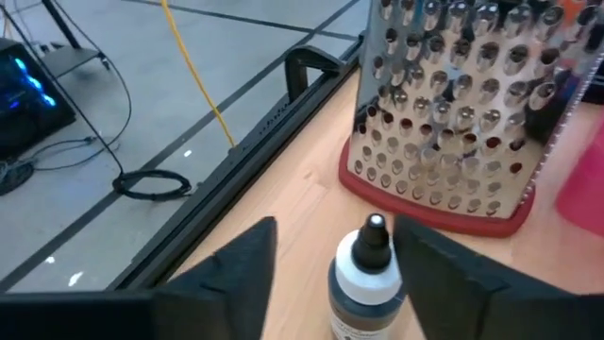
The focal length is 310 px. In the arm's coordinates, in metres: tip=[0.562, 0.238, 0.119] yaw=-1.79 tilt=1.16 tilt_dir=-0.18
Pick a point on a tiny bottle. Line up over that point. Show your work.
Tiny bottle: pixel (367, 277)
Going straight down, the gripper lands at: (333, 256)
Error right in the picture ≈ 0.012 m
Error up in the picture ≈ -0.010 m
Picture right, in the arm's axes = (cos(yaw), sin(yaw)) = (cos(-1.79), sin(-1.79)) = (-0.217, -0.976)
Picture up, in the arm's axes = (-sin(yaw), cos(yaw)) = (0.976, -0.217)
Move = error right * picture right + error up * picture up = 0.012 * (-0.217, -0.976) + (-0.010) * (0.976, -0.217) = (-0.012, -0.010) m
Target = tip + move = (0.562, 0.238) + (-0.012, -0.010) = (0.550, 0.228) m
Distance to move = sqrt((-0.012)^2 + (-0.010)^2) = 0.016 m
Lined up to begin with (within 0.02 m)? 0.016 < 0.02, so yes
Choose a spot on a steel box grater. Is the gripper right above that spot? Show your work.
Steel box grater: pixel (453, 105)
Going straight down, the gripper lands at: (333, 256)
Error right in the picture ≈ 0.075 m
Error up in the picture ≈ 0.087 m
Picture right, in the arm's axes = (cos(yaw), sin(yaw)) = (cos(-1.79), sin(-1.79)) = (-0.217, -0.976)
Picture up, in the arm's axes = (-sin(yaw), cos(yaw)) = (0.976, -0.217)
Move = error right * picture right + error up * picture up = 0.075 * (-0.217, -0.976) + 0.087 * (0.976, -0.217) = (0.069, -0.092) m
Target = tip + move = (0.562, 0.238) + (0.069, -0.092) = (0.631, 0.146) m
Distance to move = sqrt(0.069^2 + (-0.092)^2) = 0.115 m
Lined up (within 0.02 m)? 0.115 >= 0.02, so no
